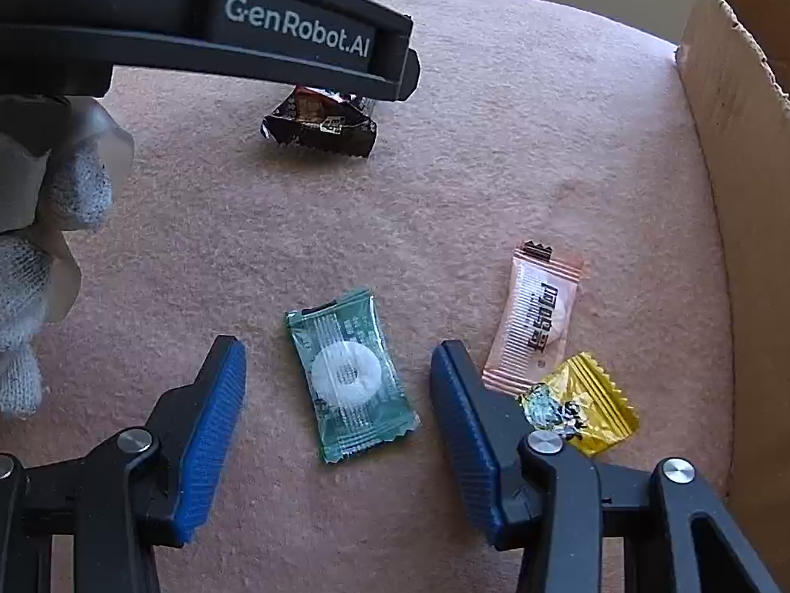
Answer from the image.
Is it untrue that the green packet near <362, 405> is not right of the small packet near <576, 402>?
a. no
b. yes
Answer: a. no
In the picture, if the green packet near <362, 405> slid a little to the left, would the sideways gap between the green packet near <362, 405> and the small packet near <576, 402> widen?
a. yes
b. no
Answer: a. yes
